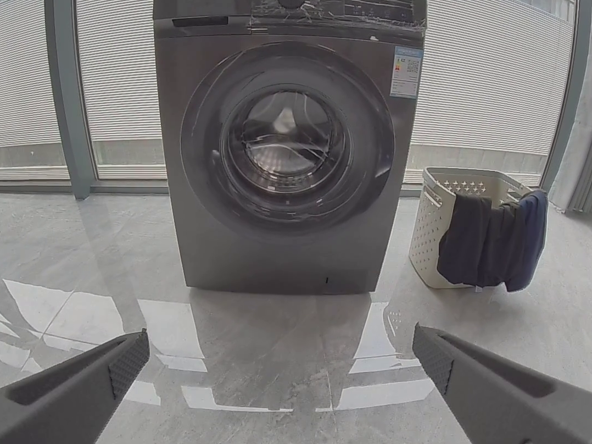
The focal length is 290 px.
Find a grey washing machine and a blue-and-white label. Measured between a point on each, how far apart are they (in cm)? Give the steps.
Grey washing machine: pixel (288, 82), depth: about 58.4 cm
Blue-and-white label: pixel (408, 58), depth: about 54.7 cm
Gap in the image plane: about 26.6 cm
Depth gap = 58.4 - 54.7 = 3.7 cm
Total distance = sqrt(gap in the image plane^2 + depth gap^2) = sqrt(26.6^2 + 3.7^2) = 26.9 cm
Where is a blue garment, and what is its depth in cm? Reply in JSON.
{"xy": [533, 205], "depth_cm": 68.0}
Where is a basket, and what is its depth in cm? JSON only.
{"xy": [478, 184], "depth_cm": 93.5}
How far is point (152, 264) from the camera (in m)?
0.966
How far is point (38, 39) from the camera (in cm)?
114.3
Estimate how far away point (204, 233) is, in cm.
75.2
